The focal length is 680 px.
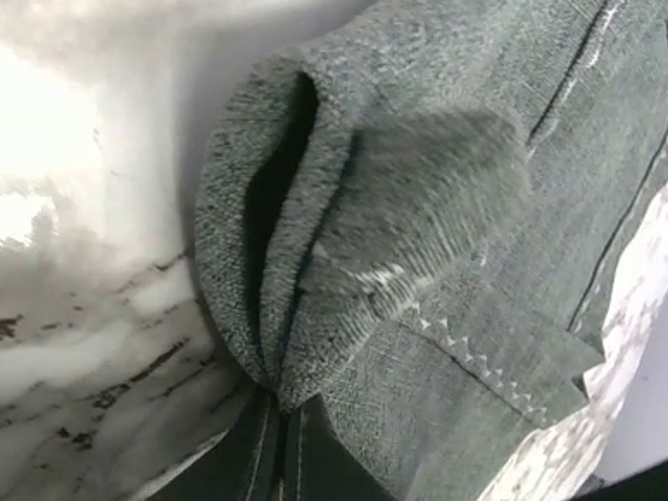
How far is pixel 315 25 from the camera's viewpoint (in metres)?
0.127

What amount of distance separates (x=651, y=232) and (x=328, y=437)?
40.2 centimetres

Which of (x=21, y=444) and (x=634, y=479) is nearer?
(x=21, y=444)

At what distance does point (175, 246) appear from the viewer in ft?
0.383

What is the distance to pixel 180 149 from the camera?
0.111 m

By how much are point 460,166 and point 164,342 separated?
6.1cm

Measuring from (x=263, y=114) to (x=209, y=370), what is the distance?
0.175 feet

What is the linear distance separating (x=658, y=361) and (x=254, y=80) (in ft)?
2.052

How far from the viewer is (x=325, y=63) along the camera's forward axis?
0.112 metres

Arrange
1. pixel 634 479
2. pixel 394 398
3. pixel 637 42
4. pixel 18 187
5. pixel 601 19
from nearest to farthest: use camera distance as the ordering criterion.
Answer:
pixel 18 187 < pixel 634 479 < pixel 394 398 < pixel 601 19 < pixel 637 42

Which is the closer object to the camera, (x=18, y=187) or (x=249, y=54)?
(x=18, y=187)

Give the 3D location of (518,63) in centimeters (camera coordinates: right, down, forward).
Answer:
(5.0, -5.1, 19.1)

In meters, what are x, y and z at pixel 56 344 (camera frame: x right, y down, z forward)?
(-0.043, 0.015, 0.103)

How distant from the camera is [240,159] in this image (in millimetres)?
114

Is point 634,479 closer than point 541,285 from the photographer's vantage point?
Yes

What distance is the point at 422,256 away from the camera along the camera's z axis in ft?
0.389

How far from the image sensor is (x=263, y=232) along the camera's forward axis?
0.121 m

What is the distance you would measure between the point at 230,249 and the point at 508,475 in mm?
307

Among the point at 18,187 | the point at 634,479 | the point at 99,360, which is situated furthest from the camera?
the point at 634,479

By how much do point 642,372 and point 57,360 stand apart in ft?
2.109

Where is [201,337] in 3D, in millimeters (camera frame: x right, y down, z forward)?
(-26, 17, 130)

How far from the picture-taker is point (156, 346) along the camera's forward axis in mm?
121

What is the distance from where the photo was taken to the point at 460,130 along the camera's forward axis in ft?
0.393
